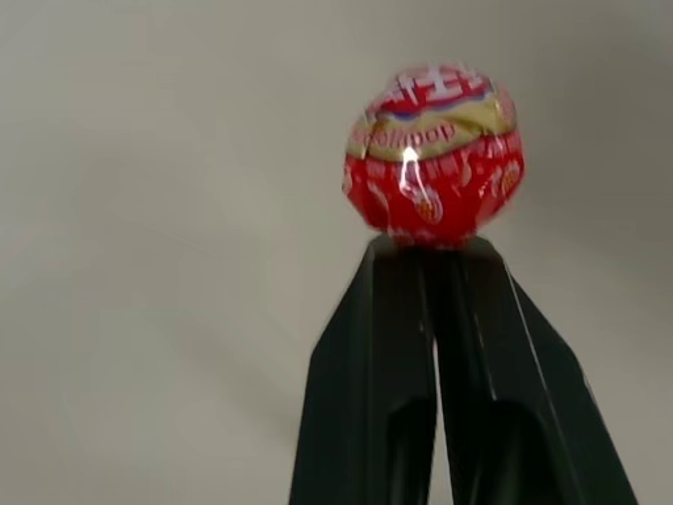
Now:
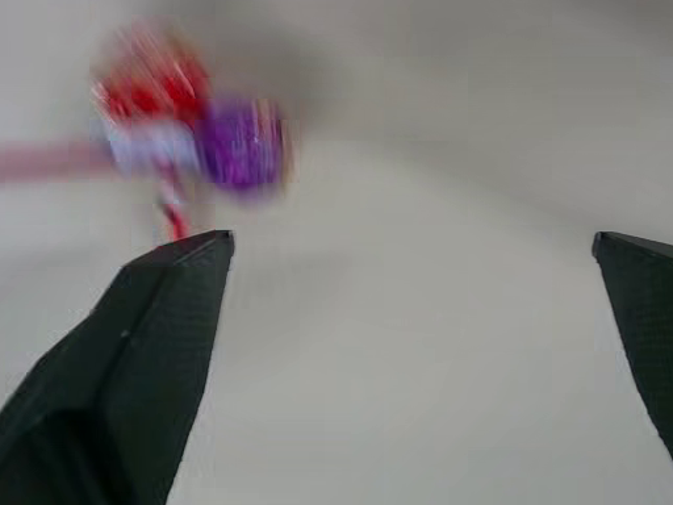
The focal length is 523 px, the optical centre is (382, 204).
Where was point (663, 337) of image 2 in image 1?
on the gripper
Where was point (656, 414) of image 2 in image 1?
on the gripper
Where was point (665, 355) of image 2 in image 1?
on the gripper
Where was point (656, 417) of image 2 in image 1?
on the gripper
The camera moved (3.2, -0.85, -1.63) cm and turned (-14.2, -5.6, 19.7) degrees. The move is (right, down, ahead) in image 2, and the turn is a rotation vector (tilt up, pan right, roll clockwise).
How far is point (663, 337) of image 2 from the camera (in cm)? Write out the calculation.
Match in image 1: it moves with the camera, so can't triangulate
Depth ≈ 7.9 cm
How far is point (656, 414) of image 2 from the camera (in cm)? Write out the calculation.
Match in image 1: it moves with the camera, so can't triangulate
Depth ≈ 7.9 cm
